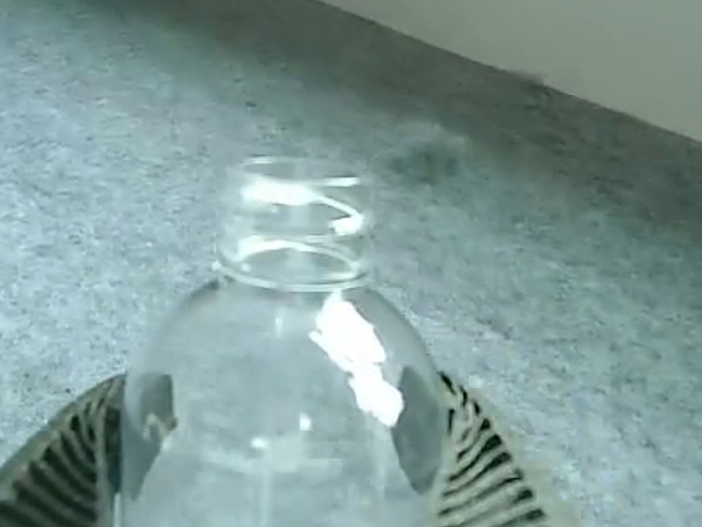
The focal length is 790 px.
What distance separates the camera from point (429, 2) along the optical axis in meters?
0.54

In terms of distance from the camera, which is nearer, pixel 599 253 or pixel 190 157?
pixel 599 253

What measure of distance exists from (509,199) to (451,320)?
0.10 metres

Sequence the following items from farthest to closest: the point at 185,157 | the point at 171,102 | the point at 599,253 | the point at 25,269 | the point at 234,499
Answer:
the point at 171,102 → the point at 185,157 → the point at 599,253 → the point at 25,269 → the point at 234,499

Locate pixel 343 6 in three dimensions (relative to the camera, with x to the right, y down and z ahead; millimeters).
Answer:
(-6, -191, 584)

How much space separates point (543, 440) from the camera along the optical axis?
28.5 centimetres

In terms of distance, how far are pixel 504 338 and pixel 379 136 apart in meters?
0.16

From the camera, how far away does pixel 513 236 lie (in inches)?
14.89

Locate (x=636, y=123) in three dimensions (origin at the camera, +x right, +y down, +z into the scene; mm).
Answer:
(167, -83, 479)

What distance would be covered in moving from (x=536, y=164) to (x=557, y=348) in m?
0.14

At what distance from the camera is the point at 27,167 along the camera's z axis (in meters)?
0.39

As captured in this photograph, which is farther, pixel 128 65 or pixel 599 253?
pixel 128 65

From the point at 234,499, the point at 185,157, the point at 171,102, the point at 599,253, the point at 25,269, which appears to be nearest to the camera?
the point at 234,499

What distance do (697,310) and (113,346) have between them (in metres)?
0.24

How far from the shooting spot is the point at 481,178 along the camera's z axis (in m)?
0.42

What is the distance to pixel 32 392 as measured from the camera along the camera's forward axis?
276 millimetres

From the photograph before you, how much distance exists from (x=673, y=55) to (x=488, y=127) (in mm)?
108

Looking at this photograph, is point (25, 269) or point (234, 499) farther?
point (25, 269)

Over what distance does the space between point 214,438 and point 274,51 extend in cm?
44.6

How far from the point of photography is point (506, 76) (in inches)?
20.36

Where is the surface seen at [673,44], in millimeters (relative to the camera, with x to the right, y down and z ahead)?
(179, -122, 453)

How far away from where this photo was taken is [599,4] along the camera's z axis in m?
0.47

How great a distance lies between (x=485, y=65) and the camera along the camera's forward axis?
0.53m
